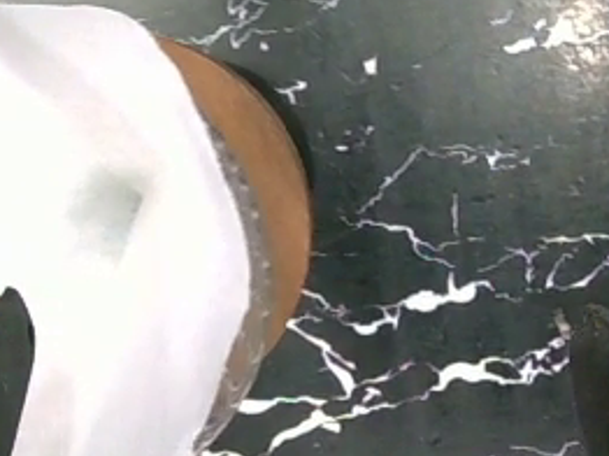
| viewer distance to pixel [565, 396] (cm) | 37.4 |
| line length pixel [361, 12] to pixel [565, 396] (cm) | 17.6 |
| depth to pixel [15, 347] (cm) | 14.5 |
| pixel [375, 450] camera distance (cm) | 38.6 |
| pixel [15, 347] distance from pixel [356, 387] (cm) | 25.1 |
